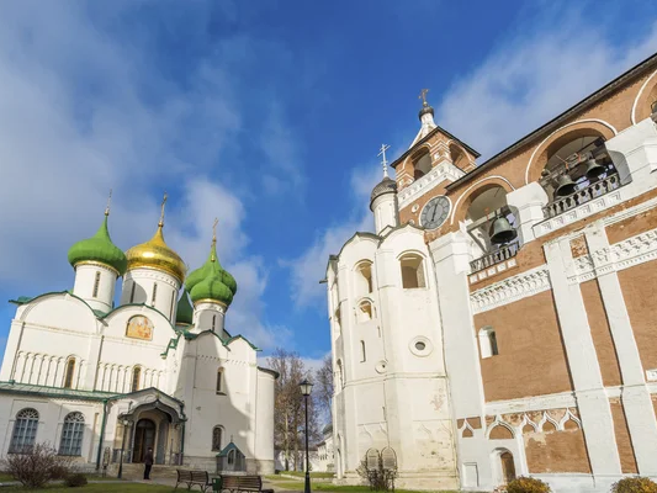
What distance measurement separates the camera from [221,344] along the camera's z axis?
25.2m

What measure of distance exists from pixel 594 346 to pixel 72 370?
22.6 m

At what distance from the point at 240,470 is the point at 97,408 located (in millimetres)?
7500

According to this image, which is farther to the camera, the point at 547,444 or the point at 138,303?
the point at 138,303

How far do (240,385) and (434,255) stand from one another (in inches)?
540

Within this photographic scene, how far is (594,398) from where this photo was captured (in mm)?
11226

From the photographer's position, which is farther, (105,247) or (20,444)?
(105,247)

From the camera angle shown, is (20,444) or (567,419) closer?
(567,419)

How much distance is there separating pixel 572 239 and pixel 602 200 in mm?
1305

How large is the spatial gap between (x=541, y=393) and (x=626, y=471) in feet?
8.64

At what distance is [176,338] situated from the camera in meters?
25.4

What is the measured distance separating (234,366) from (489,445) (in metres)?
15.4

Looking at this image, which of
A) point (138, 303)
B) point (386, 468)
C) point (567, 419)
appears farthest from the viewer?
point (138, 303)

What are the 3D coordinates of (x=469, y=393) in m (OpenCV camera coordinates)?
(4.54, 4.76, 14.66)

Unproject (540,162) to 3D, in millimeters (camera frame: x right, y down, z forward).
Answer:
(7069, -2816, 15116)

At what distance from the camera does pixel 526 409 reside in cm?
1284

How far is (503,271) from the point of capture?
48.2ft

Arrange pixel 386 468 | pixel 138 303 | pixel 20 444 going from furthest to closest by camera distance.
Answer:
pixel 138 303 → pixel 20 444 → pixel 386 468

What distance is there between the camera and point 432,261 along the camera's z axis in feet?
58.2

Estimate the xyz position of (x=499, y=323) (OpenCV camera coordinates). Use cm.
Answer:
(542, 244, 1434)

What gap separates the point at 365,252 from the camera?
18.9m

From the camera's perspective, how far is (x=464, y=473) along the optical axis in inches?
556

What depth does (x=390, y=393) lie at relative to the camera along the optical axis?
51.2 ft
